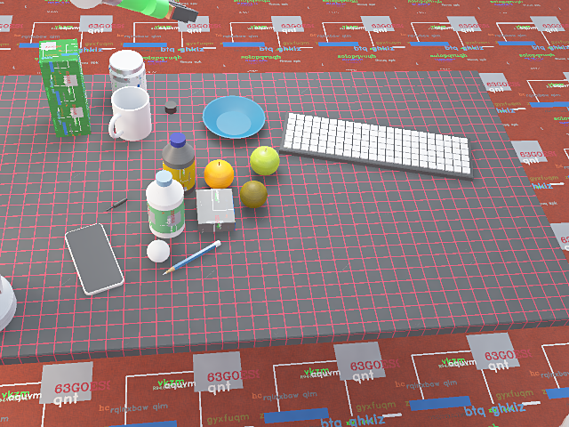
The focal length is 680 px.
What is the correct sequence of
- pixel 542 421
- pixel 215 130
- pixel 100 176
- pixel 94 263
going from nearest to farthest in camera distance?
pixel 94 263 → pixel 100 176 → pixel 215 130 → pixel 542 421

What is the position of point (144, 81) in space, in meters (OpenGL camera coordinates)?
(-0.317, 0.299, -1.539)

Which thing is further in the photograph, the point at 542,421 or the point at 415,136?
the point at 542,421

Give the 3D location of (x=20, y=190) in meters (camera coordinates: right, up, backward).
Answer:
(-0.537, 0.046, -1.382)

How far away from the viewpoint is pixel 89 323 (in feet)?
3.950

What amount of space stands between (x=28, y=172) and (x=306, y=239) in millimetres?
594

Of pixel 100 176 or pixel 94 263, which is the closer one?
pixel 94 263

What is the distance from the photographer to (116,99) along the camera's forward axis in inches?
58.24

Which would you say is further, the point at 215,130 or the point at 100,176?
the point at 215,130

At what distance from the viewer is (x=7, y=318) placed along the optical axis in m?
1.176

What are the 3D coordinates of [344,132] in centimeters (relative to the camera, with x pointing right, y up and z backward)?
(13.7, 18.4, -155.5)

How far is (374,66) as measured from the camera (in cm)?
274.1

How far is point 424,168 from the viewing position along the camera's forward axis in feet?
4.936

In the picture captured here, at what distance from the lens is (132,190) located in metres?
1.408

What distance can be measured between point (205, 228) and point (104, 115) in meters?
0.408

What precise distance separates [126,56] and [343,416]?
3.448 feet

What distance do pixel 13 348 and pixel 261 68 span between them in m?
1.744

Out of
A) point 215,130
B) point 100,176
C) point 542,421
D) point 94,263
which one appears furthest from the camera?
point 542,421

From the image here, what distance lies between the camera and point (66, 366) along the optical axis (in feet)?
5.922

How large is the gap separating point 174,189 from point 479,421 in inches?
42.59

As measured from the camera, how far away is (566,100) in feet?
8.883

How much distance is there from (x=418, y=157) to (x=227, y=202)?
45.3 centimetres

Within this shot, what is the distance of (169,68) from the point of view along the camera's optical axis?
2.619m
